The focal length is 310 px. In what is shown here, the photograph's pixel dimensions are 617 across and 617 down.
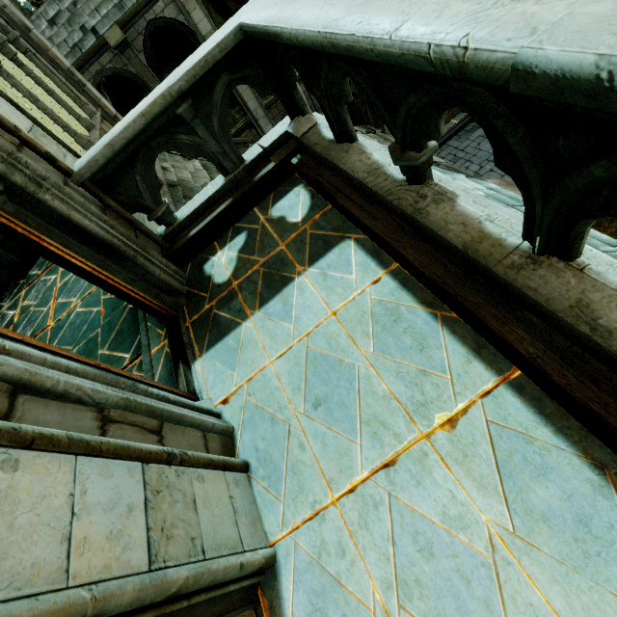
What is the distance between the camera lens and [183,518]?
4.61 feet

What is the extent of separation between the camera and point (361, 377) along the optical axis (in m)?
1.96

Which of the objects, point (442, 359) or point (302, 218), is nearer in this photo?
point (442, 359)

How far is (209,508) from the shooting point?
157 centimetres

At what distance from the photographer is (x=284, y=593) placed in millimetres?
1597

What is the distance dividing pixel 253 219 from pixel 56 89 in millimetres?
4655

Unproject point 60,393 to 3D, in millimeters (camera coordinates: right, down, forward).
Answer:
(-1077, 370, 1338)

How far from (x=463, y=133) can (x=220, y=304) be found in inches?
925

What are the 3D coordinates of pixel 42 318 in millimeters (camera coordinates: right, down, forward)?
(-4496, 171, 5223)

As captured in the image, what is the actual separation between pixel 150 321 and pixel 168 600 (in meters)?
2.70

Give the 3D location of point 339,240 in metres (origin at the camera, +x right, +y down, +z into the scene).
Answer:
(0.27, -0.58, 2.63)

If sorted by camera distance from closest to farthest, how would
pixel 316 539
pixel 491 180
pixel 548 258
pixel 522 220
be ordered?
pixel 548 258, pixel 316 539, pixel 522 220, pixel 491 180

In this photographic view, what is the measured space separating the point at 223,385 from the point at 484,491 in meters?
1.84

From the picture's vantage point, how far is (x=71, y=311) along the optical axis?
493 cm

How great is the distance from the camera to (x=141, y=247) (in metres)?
3.02

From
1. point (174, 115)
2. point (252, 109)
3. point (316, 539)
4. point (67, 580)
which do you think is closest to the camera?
point (67, 580)

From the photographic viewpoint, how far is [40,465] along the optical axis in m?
1.08

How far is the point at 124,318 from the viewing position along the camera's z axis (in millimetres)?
3949

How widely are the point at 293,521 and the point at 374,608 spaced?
0.54 m

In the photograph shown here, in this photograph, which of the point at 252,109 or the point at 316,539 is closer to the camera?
the point at 316,539

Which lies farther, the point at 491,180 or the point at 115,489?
the point at 491,180

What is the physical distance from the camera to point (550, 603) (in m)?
1.18

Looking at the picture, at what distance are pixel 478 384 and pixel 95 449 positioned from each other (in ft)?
5.95
